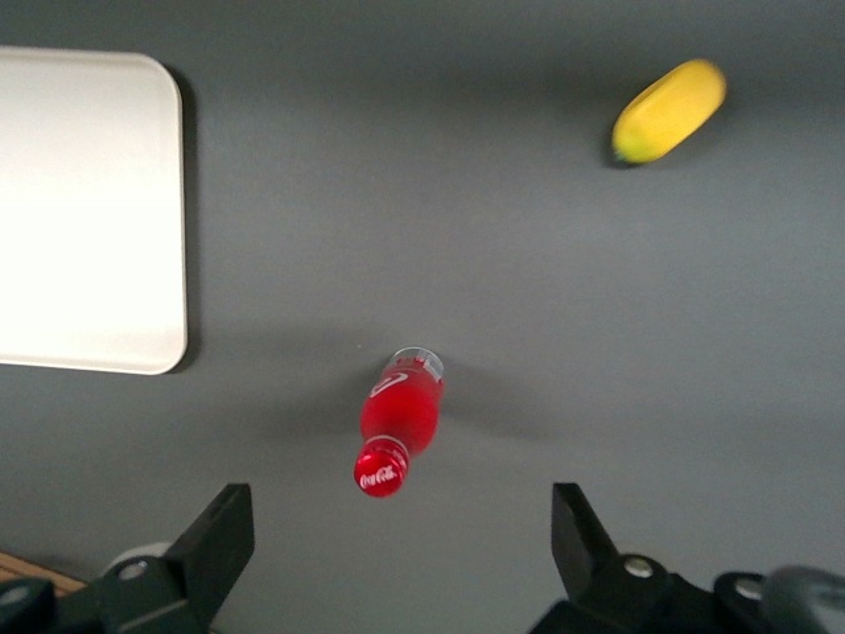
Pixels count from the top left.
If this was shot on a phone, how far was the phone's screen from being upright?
80°
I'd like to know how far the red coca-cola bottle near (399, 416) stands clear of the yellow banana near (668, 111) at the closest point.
21.1 cm
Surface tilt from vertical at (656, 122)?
65°
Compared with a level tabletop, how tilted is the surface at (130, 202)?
1°
